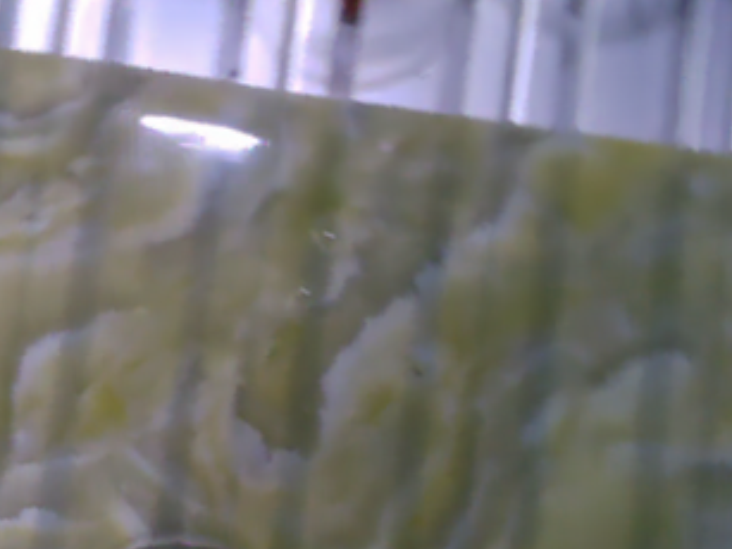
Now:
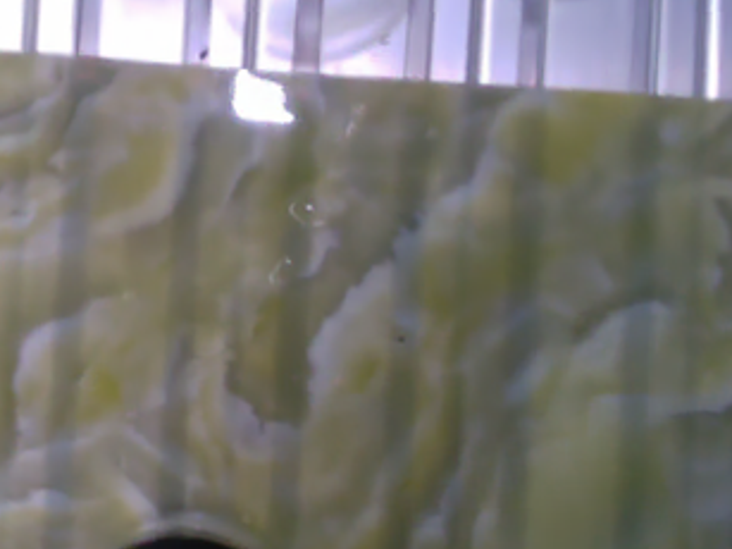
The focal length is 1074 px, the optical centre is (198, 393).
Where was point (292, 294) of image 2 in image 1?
[309, 321]
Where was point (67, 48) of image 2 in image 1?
[97, 55]
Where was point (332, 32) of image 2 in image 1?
[369, 61]
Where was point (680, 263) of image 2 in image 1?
[702, 315]
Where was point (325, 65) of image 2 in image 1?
[358, 93]
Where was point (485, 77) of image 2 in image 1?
[518, 117]
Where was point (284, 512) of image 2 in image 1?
[287, 544]
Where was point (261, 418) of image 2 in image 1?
[268, 446]
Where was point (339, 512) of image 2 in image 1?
out of view
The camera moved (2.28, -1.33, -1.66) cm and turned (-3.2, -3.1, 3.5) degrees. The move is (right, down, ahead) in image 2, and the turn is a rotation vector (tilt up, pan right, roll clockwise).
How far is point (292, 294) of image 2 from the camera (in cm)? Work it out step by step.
Same point in image 1: (309, 321)
Lens distortion: small
Without the rotation = (309, 321) rotated by (3.2, 3.1, -3.5) degrees = (362, 251)
Shift in x = 362 - 292 = 70 px
Pixels from centre = 362 - 198 = 164 px
Depth = (focal length · move right - pixels from centre · move ahead) / shift = (1074 · 2.28 - 164 · (-1.66)) / 70 = (2448.72 - (-272.24)) / 70 = 2720.96 / 70 = 38.9 cm
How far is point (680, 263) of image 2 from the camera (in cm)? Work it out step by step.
Same point in image 1: (702, 315)
Lens distortion: small
Without the rotation = (702, 315) rotated by (3.2, 3.1, -3.5) degrees = (771, 218)
Shift in x = 771 - 680 = 91 px
Pixels from centre = 771 - 198 = 573 px
Depth = (focal length · move right - pixels from centre · move ahead) / shift = (1074 · 2.28 - 573 · (-1.66)) / 91 = (2448.72 - (-951.18)) / 91 = 3399.9 / 91 = 37.4 cm
